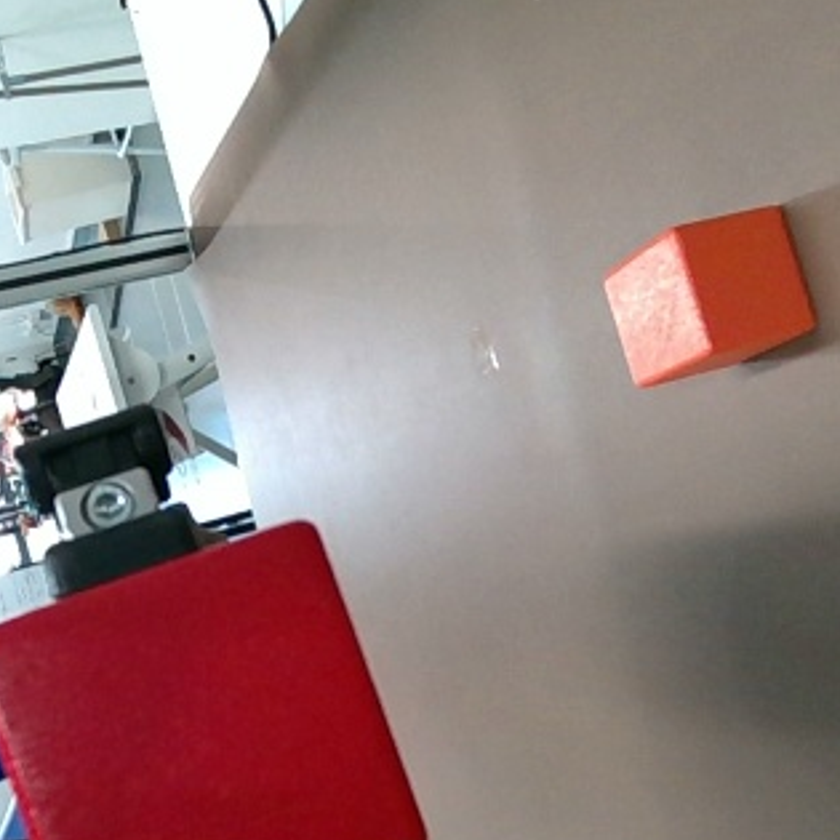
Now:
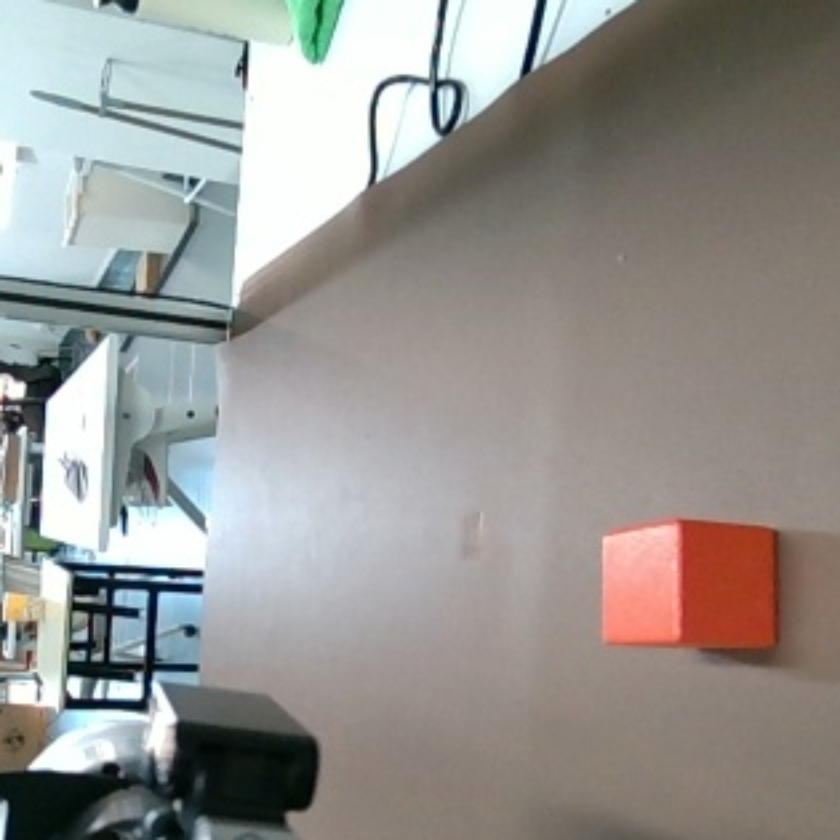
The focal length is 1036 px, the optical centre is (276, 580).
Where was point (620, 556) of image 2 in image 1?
[626, 292]
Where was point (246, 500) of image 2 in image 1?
[263, 408]
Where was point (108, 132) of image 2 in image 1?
[20, 111]
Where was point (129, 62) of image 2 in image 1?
[15, 34]
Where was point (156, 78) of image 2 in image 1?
[46, 41]
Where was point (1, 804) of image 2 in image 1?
moved
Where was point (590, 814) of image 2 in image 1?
[685, 574]
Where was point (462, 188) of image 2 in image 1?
[360, 1]
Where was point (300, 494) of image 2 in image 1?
[309, 380]
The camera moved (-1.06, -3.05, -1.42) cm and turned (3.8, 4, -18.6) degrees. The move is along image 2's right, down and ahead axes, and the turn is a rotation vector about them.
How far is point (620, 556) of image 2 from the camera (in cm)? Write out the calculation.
Match in image 1: (626, 292)
Lens distortion: small
Corrected for the turn = (626, 292) rotated by (-3.8, -4, 18.6) degrees = (604, 479)
Shift in y = 479 - 556 = -77 px
Pixels from centre = 479 - 580 = -101 px
Depth = (focal length * move down - pixels from centre * move ahead) / shift = (1036 * (-3.05) - (-101) * (-1.42)) / (-77) = (-3159.8 - 143.42) / (-77) = -3303.22 / (-77) = 42.9 cm
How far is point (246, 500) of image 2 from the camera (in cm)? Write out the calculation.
Match in image 1: (263, 408)
Lens distortion: small
Corrected for the turn = (263, 408) rotated by (-3.8, -4, 18.6) degrees = (236, 470)
Shift in y = 470 - 500 = -30 px
Pixels from centre = 470 - 580 = -110 px
Depth = (focal length * move down - pixels from centre * move ahead) / shift = (1036 * (-3.05) - (-110) * (-1.42)) / (-30) = (-3159.8 - 156.2) / (-30) = -3316 / (-30) = 110.5 cm
